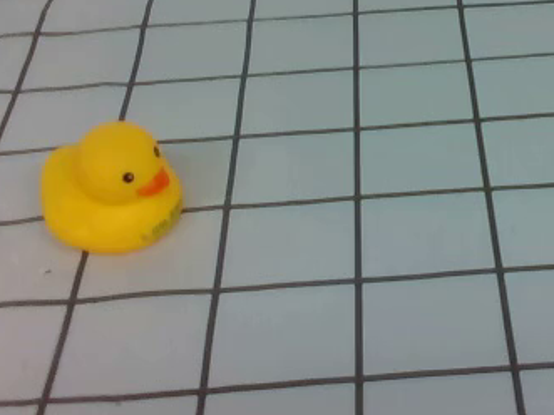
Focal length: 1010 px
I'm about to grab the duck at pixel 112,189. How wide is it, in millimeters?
around 42 mm
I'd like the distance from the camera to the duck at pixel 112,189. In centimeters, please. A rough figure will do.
around 32 cm
